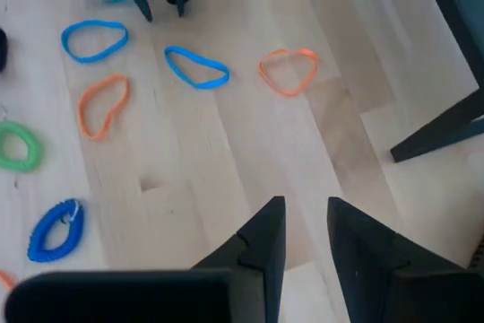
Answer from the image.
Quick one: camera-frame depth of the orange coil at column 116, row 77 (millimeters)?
roughly 306 millimeters

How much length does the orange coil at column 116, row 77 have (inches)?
roughly 2.8 inches

